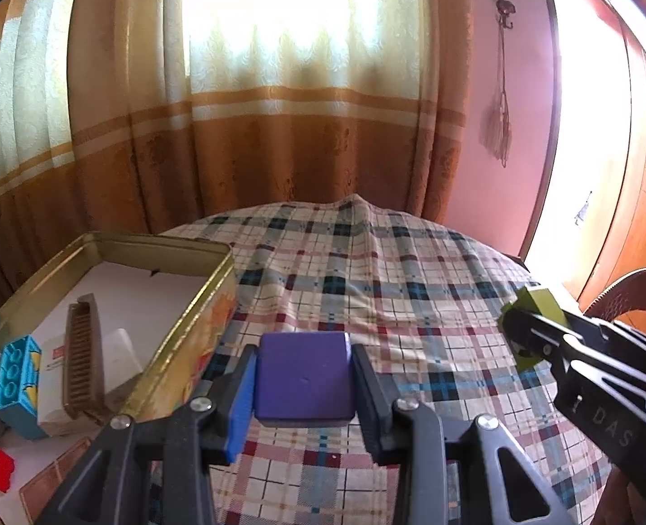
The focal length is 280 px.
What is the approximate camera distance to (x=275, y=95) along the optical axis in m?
0.49

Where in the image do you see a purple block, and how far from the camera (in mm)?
[302, 375], 99 mm

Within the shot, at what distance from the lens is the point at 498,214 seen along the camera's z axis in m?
0.79

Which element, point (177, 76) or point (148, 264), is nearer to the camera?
point (148, 264)

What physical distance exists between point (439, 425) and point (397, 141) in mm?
619

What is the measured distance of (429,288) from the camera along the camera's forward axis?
0.26 m

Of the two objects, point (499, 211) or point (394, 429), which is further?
point (499, 211)

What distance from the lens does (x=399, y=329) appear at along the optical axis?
0.21 metres

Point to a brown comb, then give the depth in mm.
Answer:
(81,353), 108 mm

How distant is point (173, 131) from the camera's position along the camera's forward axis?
50.6 cm

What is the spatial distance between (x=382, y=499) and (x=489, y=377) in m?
0.12

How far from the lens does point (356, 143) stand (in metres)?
0.60

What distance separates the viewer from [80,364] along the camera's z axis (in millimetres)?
102

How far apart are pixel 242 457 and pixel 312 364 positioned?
0.265 feet

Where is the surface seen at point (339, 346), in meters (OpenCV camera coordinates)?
(0.007, 0.034, 0.108)

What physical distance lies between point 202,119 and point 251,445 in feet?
1.97

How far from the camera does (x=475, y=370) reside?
0.574 feet

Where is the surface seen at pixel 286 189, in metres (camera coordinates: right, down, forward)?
(-0.083, -0.170, 0.624)

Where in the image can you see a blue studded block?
[14, 375]

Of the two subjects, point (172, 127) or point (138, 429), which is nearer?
point (138, 429)
